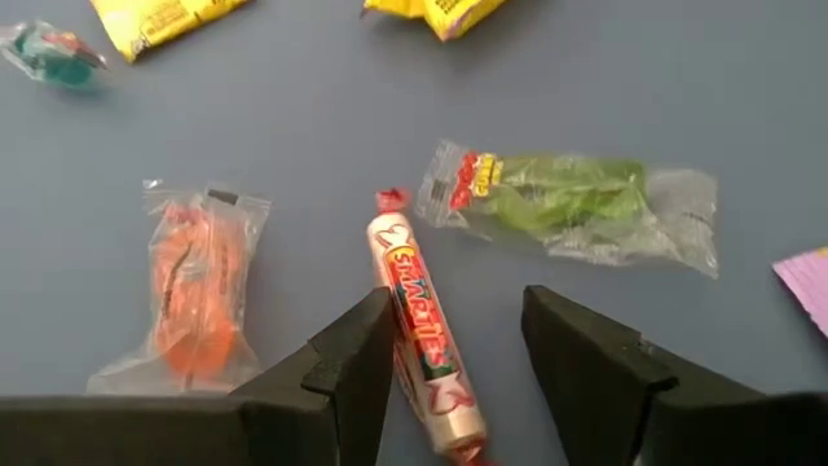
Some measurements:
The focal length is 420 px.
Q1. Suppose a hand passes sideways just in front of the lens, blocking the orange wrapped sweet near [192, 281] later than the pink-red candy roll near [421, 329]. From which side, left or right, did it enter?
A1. right

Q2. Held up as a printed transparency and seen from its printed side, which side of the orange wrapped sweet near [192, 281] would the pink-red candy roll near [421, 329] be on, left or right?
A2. right

